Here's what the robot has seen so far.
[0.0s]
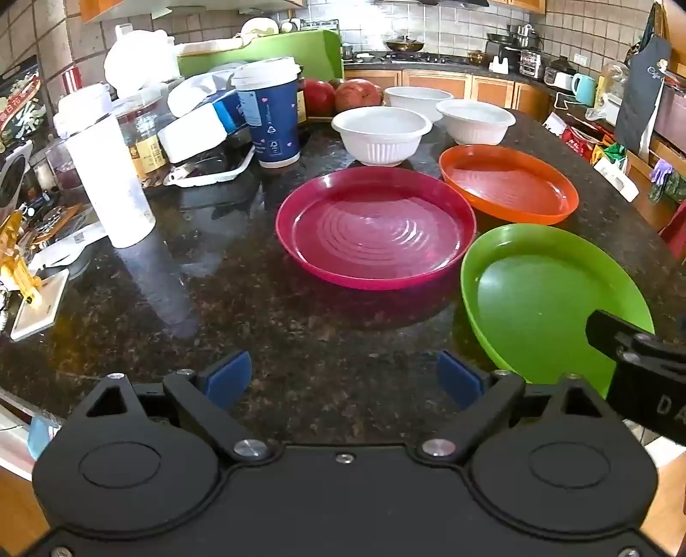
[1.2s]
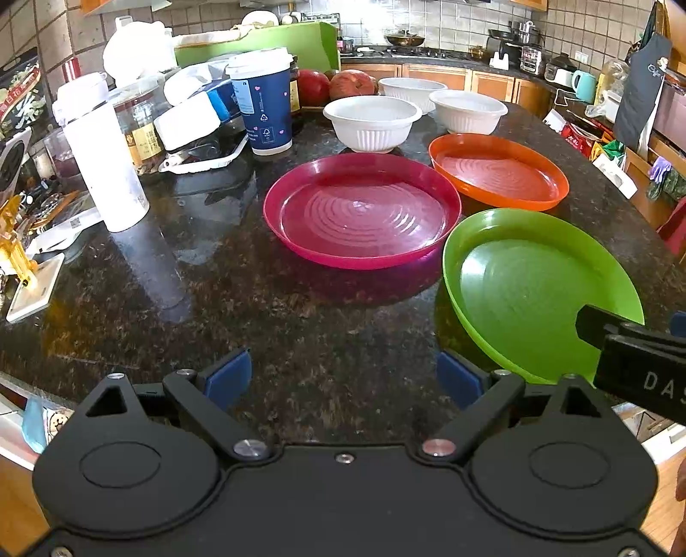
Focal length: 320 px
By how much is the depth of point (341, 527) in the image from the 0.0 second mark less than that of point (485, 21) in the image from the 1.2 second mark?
2.116 metres
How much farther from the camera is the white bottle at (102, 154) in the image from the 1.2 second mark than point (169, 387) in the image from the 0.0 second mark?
0.181 metres
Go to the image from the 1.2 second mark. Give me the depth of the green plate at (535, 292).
0.235 metres
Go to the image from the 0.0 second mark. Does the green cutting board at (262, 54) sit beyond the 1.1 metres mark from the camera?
no
